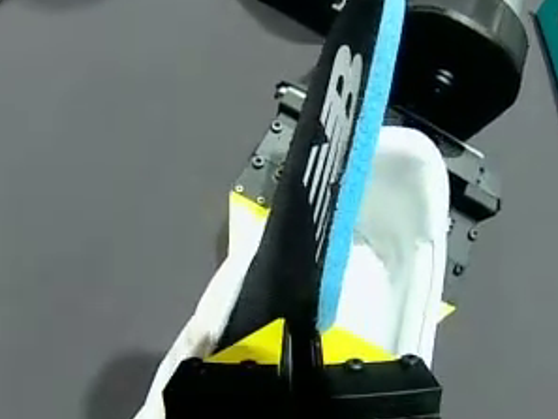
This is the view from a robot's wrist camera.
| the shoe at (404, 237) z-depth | 0.147m |
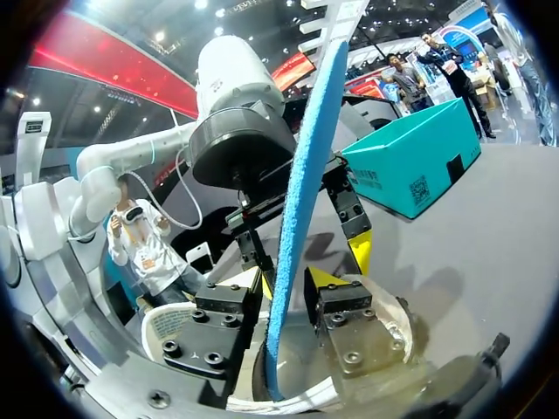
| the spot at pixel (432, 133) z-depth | 0.237m |
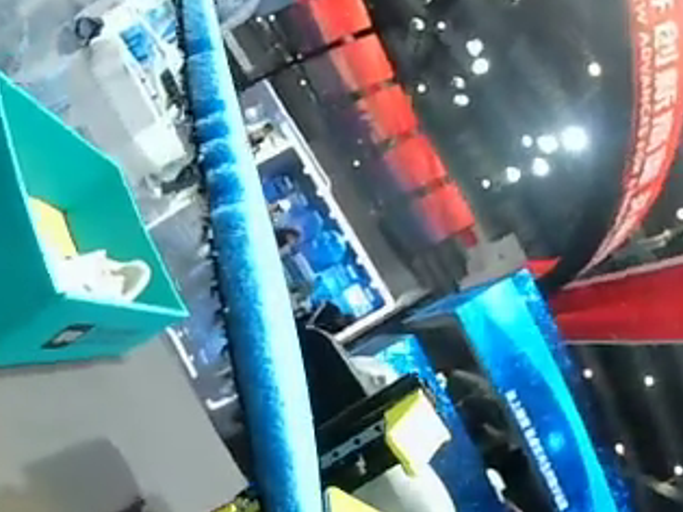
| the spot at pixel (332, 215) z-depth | 6.155m |
